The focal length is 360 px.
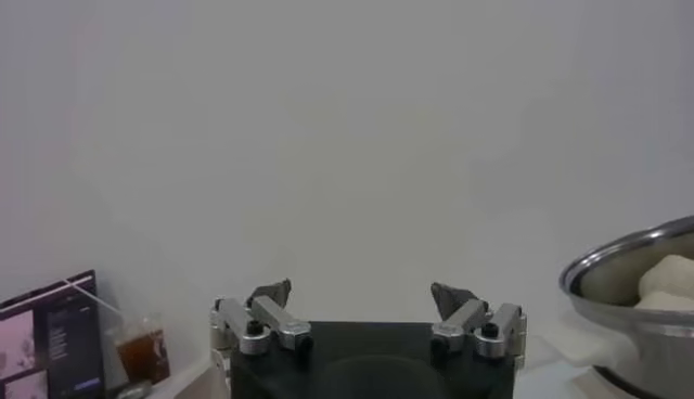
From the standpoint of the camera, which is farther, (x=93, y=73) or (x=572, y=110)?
(x=93, y=73)

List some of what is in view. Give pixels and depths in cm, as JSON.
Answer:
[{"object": "small dark screen", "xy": [49, 348], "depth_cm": 71.9}]

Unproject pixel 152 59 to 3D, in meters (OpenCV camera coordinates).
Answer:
(-0.411, -0.297, 0.740)

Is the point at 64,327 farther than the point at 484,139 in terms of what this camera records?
Yes

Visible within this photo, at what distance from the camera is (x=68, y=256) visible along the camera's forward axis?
767mm

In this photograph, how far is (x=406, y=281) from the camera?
2.209 feet

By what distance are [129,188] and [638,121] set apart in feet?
3.234

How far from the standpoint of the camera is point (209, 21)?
0.723 m

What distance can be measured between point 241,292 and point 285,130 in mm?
335

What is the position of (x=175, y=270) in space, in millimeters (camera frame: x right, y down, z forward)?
(-360, 144, 736)

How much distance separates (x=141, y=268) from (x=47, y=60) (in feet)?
1.635

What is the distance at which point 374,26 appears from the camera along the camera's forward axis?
68.4 centimetres

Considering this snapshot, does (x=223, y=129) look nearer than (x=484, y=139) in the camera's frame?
No

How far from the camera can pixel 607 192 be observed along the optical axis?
2.050 feet

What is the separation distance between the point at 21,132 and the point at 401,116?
83.0 cm

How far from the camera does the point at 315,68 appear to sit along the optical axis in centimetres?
69.8

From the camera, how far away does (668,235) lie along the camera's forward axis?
1.371ft

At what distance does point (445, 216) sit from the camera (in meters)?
0.665
